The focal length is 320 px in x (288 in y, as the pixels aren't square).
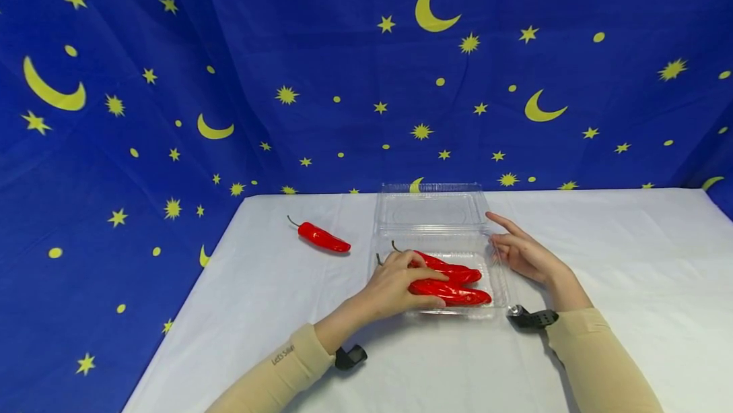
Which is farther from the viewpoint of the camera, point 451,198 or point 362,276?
point 451,198

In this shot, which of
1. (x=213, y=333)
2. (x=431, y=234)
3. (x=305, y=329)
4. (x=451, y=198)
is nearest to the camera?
(x=305, y=329)

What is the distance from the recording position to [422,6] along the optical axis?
46.2 cm

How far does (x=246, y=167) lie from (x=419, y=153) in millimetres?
397

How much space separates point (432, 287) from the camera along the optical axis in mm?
468

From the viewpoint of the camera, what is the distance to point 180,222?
21.72 inches

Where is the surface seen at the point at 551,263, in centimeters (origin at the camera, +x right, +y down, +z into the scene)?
(28.3, 9.6, 49.1)

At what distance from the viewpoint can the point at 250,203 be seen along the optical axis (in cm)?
77.2

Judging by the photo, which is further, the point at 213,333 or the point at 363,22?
the point at 213,333

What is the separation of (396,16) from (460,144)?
11.61 inches

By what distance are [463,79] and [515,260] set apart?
363 millimetres

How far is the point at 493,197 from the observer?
701 mm

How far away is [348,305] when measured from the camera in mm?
436

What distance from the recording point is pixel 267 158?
69.0 cm

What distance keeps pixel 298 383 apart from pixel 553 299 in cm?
39.2

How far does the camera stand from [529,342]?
0.481 meters

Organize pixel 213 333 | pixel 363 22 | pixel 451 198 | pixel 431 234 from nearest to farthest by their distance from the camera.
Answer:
pixel 363 22 → pixel 213 333 → pixel 431 234 → pixel 451 198

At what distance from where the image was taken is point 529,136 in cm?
62.0

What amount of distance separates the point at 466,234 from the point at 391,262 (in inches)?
8.80

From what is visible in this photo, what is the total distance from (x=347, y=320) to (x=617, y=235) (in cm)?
54.6

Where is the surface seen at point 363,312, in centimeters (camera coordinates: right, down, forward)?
(-0.4, 15.6, 42.5)

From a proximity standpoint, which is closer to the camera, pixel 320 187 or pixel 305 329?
pixel 305 329

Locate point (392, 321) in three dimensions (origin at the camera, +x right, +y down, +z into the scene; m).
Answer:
(0.043, 0.208, 0.525)
